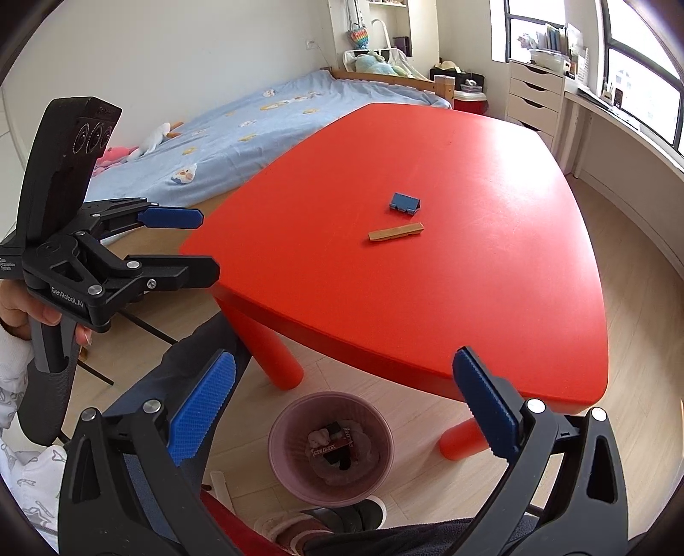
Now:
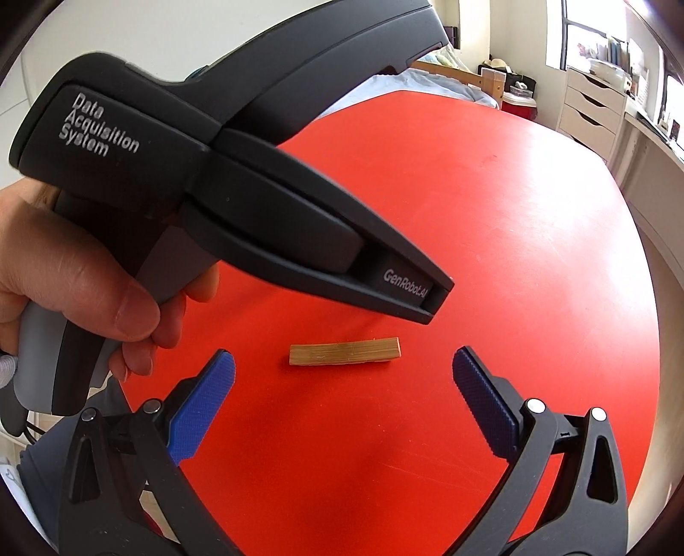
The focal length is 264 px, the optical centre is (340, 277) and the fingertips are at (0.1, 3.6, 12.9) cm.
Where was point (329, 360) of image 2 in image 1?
[390, 236]
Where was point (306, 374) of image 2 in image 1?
[380, 245]
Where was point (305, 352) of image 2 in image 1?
[377, 234]
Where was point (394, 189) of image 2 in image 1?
[392, 166]
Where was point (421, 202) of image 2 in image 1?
[411, 171]
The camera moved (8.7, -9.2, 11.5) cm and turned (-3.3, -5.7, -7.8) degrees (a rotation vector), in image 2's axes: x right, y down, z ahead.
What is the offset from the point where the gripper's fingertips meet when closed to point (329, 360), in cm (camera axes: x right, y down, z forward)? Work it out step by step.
Same point in image 1: (390, 236)
Lens distortion: small
Corrected for the turn = (390, 236) rotated by (3.3, 5.7, 7.8) degrees = (425, 228)
Parallax in y = 228 - 360 = -132 px
Pixels from centre = 228 - 277 = -49 px
Depth = (focal length × move down - pixels from centre × move ahead) / parallax = (264 × (-9.2) - (-49) × 11.5) / (-132) = (-2428.8 - (-563.5)) / (-132) = -1865.3 / (-132) = 14.1 cm
Right of the camera = (x - centre x) × depth / focal length = (329 - 340) × 14.1 / 264 = -0.6 cm
Down from the camera = (y - centre y) × depth / focal length = (360 - 277) × 14.1 / 264 = 4.4 cm
From the fingertips = (right, down, depth) - fingertips = (-0.6, 4.4, 14.1) - (0.1, 3.6, 12.9) = (-0.7, 0.8, 1.2) cm
Between the fingers? maybe
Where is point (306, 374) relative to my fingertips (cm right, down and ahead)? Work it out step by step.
Same point in image 1: (380, 245)
Lens distortion: small
Corrected for the turn = (380, 245) rotated by (3.3, 5.7, 7.8) degrees = (413, 236)
Parallax in y = 236 - 374 = -138 px
Pixels from centre = 236 - 277 = -41 px
Depth = (focal length × move down - pixels from centre × move ahead) / parallax = (264 × (-9.2) - (-41) × 11.5) / (-138) = (-2428.8 - (-471.5)) / (-138) = -1957.3 / (-138) = 14.2 cm
Right of the camera ≈ -1.9 cm
Down from the camera ≈ 5.5 cm
From the fingertips = (right, down, depth) - fingertips = (-1.9, 5.5, 14.2) - (0.1, 3.6, 12.9) = (-2.0, 1.9, 1.3) cm
Between the fingers? no
